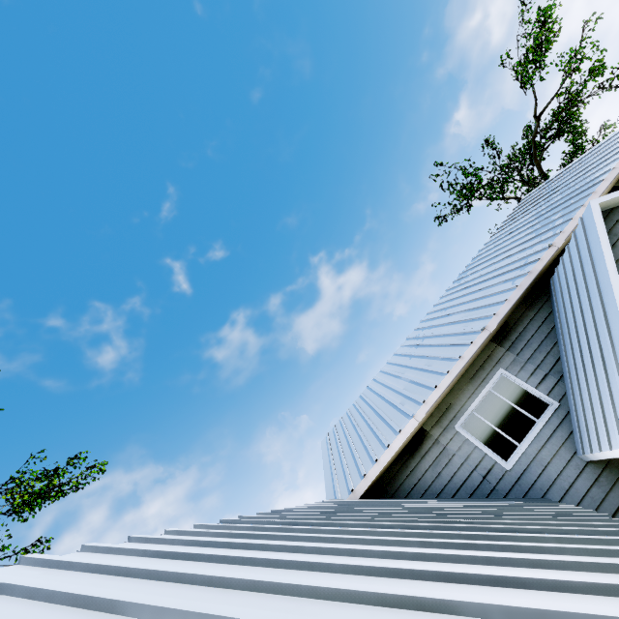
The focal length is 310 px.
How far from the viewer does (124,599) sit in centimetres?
142

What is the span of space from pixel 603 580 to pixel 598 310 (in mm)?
5800

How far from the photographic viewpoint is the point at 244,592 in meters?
1.63

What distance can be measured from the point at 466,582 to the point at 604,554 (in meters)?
1.30

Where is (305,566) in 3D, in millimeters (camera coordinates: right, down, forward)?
(-28, 1654, 1993)

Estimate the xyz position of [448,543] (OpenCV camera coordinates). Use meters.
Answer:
(1.11, 1.88, 2.49)

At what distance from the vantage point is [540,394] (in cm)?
756

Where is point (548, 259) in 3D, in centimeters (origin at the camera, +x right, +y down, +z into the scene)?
(641, -133, 828)

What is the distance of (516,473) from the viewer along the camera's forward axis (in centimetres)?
709

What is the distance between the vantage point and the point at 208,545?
9.02 ft

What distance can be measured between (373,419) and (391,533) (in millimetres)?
7492

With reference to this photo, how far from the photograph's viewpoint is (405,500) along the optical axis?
6902mm

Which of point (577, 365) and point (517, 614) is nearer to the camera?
point (517, 614)

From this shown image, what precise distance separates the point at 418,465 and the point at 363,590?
293 inches

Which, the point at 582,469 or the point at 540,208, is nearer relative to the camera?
the point at 582,469

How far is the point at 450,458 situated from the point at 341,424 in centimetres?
605

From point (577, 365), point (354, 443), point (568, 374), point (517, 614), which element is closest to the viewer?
point (517, 614)

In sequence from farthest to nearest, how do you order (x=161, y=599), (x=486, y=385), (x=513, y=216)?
(x=513, y=216), (x=486, y=385), (x=161, y=599)

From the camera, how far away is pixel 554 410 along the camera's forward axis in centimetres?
733

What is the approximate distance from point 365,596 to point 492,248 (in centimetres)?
1466

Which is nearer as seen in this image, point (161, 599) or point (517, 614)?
point (517, 614)

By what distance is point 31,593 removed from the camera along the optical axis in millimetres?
1605

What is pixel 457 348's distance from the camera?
8.64 meters
